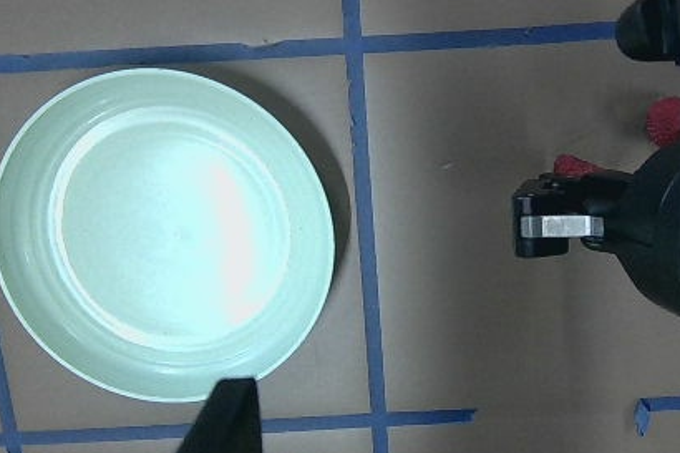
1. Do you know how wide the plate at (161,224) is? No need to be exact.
20 cm
